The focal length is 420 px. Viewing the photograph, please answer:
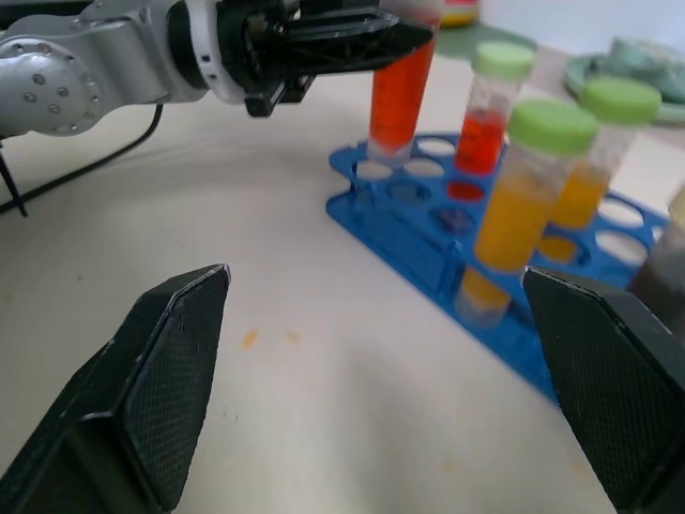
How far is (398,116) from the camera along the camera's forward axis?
0.838 feet

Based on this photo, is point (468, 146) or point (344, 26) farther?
point (468, 146)

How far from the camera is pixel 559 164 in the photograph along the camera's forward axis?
0.16 meters

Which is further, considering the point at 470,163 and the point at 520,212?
the point at 470,163

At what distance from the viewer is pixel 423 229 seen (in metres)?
0.23

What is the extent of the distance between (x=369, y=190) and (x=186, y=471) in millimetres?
197

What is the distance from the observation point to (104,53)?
8.40 inches

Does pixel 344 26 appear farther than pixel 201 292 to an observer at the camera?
Yes

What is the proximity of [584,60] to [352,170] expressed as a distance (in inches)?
18.91

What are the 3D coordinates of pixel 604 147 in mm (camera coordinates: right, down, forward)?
(128, -51, 201)

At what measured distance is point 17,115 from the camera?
8.53 inches

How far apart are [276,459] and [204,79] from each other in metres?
0.20

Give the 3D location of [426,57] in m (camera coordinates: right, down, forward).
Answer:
(0.048, -0.107, 0.230)

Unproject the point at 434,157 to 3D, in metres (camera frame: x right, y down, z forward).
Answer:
(0.064, -0.064, 0.282)

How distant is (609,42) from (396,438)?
66.6cm

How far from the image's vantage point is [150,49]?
0.718 ft

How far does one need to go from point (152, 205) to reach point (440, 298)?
0.20 meters

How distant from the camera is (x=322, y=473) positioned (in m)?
0.17

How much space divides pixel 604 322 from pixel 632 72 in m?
0.51

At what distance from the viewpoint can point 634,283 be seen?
0.673ft

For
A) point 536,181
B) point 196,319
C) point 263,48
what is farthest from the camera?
point 263,48

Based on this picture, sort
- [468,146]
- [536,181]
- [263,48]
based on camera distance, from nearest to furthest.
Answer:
[536,181], [263,48], [468,146]

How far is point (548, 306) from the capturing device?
0.296 feet
